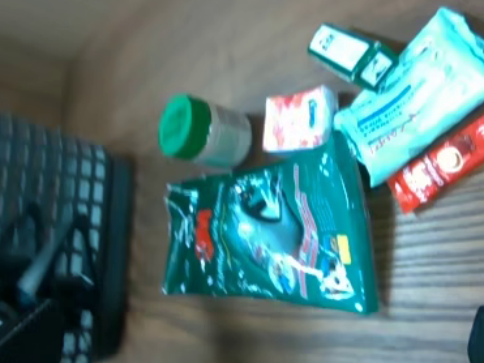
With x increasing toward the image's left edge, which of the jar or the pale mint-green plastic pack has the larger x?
the jar
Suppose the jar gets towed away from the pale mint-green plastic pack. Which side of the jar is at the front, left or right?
left
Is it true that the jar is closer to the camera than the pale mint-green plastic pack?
no
